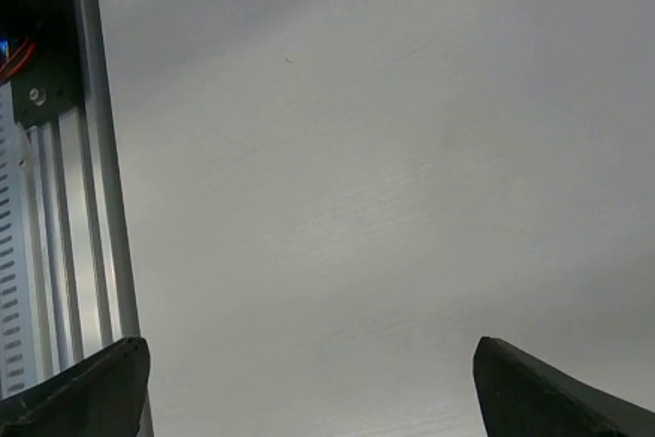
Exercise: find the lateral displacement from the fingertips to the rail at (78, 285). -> I'd say 6.8 inches to the left.
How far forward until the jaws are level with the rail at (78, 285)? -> I'd say 7.6 inches.
